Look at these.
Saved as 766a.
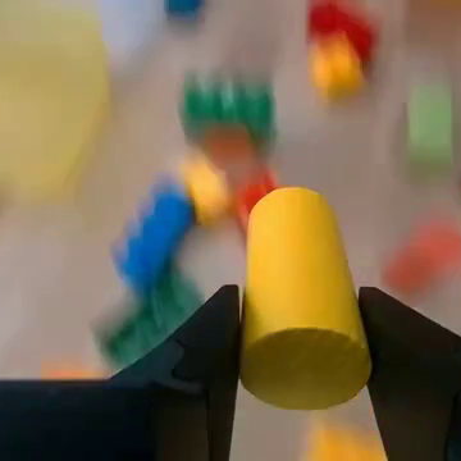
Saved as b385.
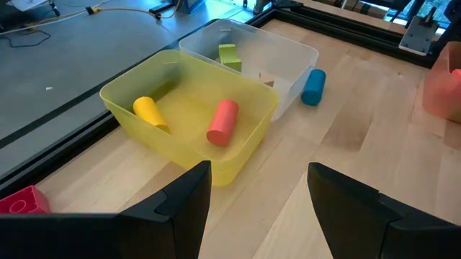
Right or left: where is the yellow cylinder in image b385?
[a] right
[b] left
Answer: b
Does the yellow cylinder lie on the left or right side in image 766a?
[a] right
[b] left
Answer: a
